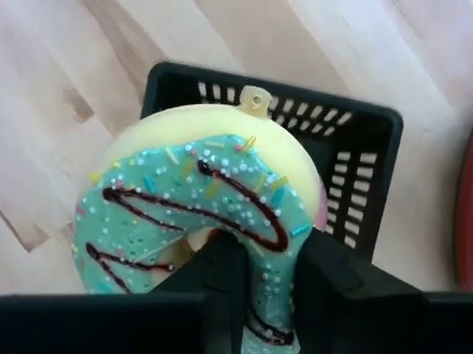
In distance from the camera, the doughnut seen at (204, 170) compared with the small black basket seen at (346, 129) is closer.
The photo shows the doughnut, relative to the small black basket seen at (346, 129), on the left.
